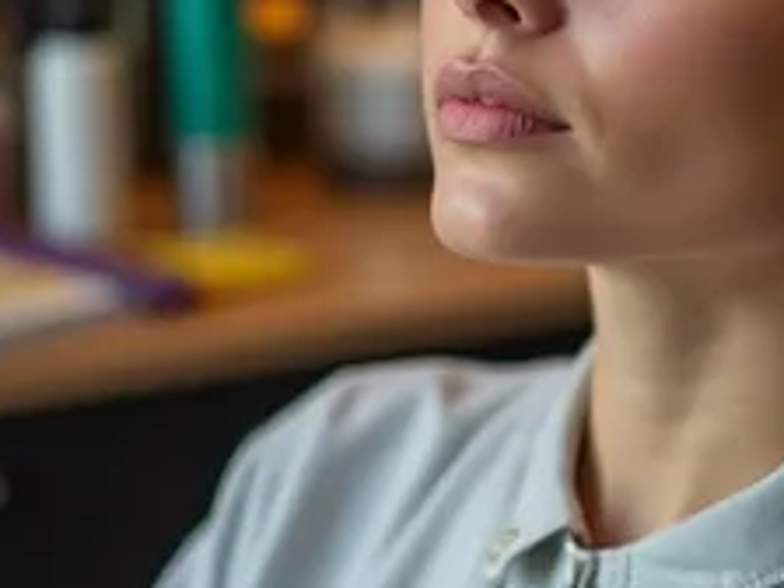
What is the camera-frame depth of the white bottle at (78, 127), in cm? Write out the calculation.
Edge pixels: (75, 33), (84, 246)
Actual size across the line of sight ≈ 14.0 cm
Size in pixels = √((84 − 75)² + (246 − 33)²) = 213 px
Focal length ≈ 3050 px
Depth = focal length × actual size ÷ size in pixels = 3050 × 14.0 ÷ 213 = 200.5 cm
